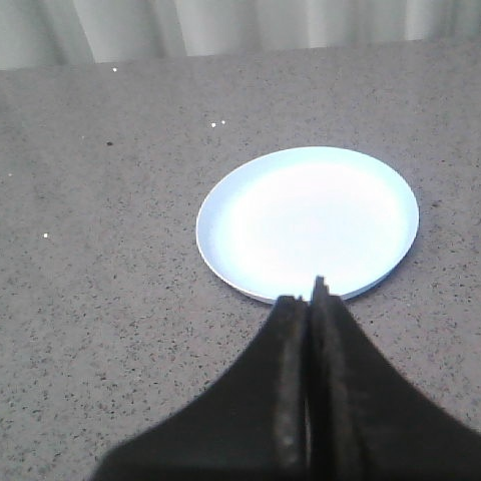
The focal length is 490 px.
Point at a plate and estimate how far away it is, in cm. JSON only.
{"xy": [298, 214], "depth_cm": 43.7}
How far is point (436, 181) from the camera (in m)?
0.453
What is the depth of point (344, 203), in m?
0.442
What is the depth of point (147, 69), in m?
0.676
